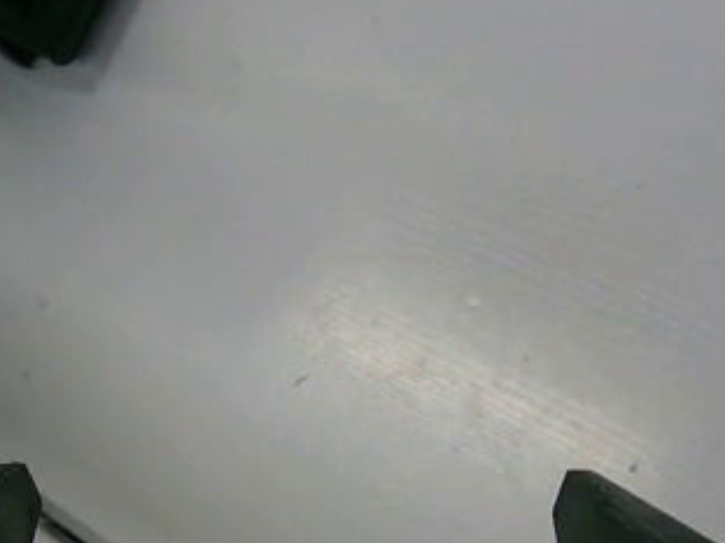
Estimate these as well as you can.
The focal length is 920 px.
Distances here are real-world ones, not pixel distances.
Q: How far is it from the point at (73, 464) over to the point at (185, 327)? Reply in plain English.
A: That's roughly 8.8 centimeters.
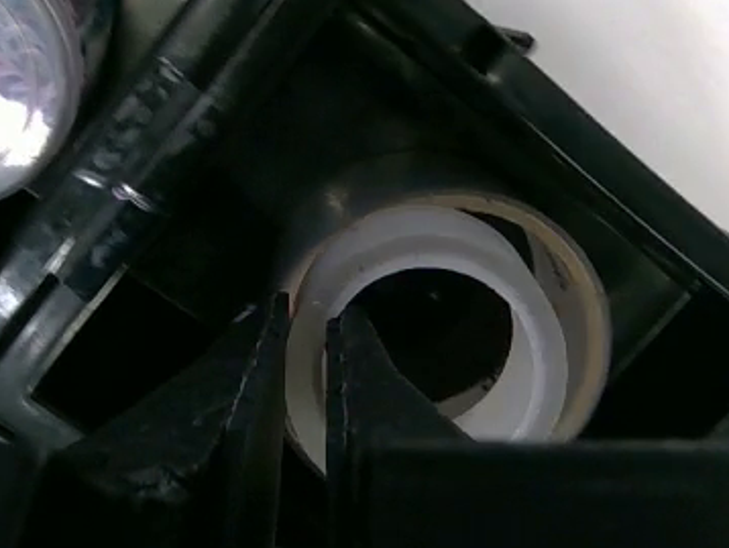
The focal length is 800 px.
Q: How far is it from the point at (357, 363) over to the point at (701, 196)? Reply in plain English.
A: That's roughly 17.0 centimeters.
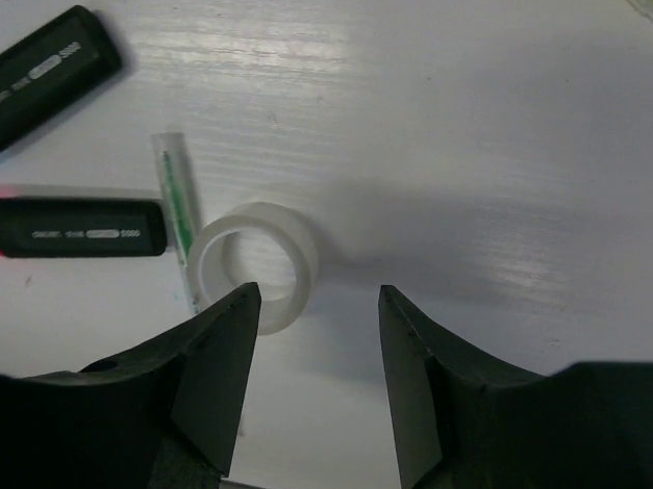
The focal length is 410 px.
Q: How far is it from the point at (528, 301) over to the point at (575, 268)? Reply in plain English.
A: That's roughly 2.0 centimeters.
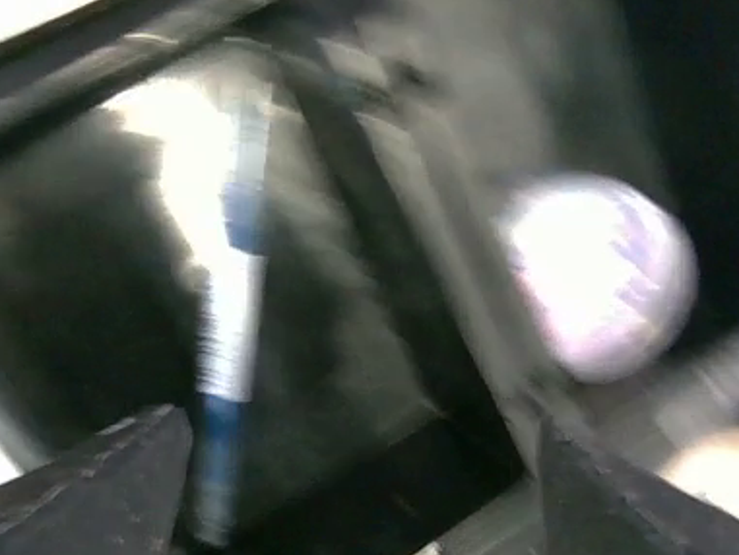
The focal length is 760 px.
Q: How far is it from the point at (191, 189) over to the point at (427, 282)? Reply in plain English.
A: That's roughly 8.7 centimeters.
